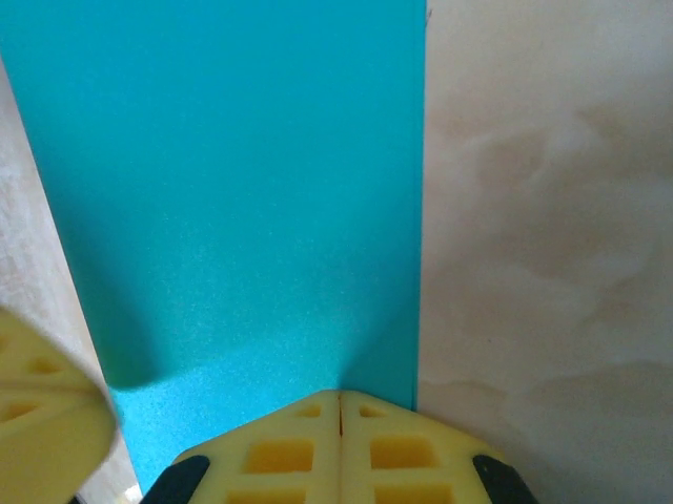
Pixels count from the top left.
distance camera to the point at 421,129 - 6.4 centimeters
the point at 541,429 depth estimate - 6.5 centimeters
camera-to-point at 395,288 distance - 7.5 centimeters
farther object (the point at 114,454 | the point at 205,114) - the point at 114,454
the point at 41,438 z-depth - 7.3 centimeters
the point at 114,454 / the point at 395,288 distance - 24.6 centimeters
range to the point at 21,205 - 22.3 centimeters
